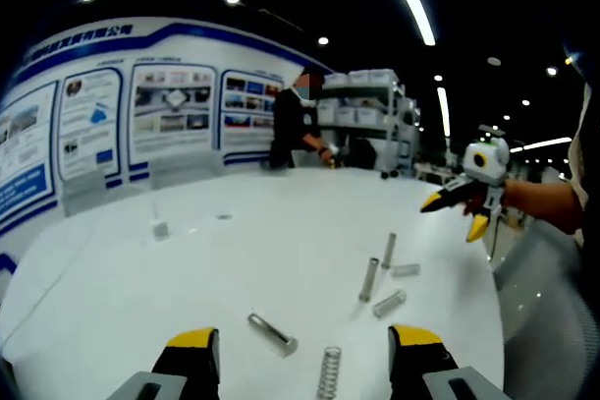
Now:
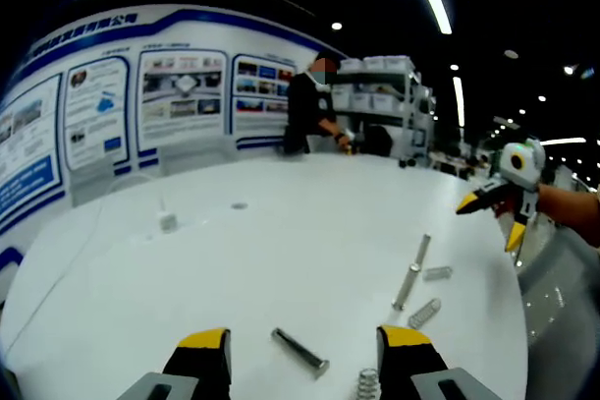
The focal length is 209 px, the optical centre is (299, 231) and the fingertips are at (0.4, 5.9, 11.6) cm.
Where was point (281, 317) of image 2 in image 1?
[259, 307]
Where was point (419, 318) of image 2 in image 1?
[384, 308]
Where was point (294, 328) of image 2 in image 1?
[269, 315]
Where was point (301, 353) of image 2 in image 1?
[273, 332]
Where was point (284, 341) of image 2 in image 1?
[258, 323]
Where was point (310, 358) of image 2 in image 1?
[281, 336]
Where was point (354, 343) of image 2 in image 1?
[325, 327]
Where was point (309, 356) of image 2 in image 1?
[280, 335]
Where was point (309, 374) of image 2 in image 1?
[279, 350]
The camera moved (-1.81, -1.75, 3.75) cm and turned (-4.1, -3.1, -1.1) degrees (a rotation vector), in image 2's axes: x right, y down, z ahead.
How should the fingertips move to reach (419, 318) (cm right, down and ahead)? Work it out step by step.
Match in image 1: (384, 308)
Lens distortion: too large to triangulate
Depth by eye ≈ 18.3 cm
Right of the camera ≈ 12.9 cm
Down from the camera ≈ 9.3 cm
From the fingertips = (right, down, depth) - fingertips = (12.9, 9.3, 18.3) - (0.4, 5.9, 11.6) = (12.5, 3.4, 6.7) cm
Would the fingertips close on that exact spot? no
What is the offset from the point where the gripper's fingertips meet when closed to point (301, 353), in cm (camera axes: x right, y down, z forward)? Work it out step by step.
Match in image 1: (273, 332)
Lens distortion: too large to triangulate
Depth by eye ≈ 15.0 cm
Right of the camera ≈ 0.2 cm
Down from the camera ≈ 9.9 cm
From the fingertips = (right, down, depth) - fingertips = (0.2, 9.9, 15.0) - (0.4, 5.9, 11.6) = (-0.2, 4.0, 3.4) cm
Would the fingertips close on that exact spot? no
